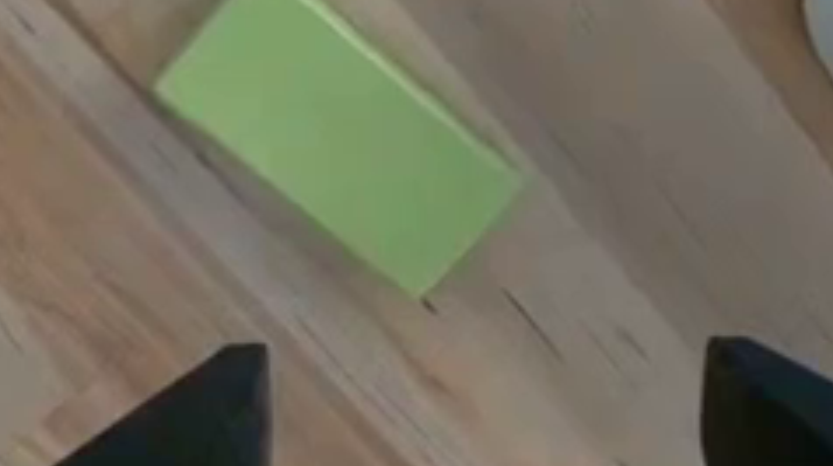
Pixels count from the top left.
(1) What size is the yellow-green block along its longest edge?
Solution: Around 6 cm, longest side.
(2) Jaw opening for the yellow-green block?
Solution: Close to 3 cm.
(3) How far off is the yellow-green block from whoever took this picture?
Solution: Looks like 20 cm.
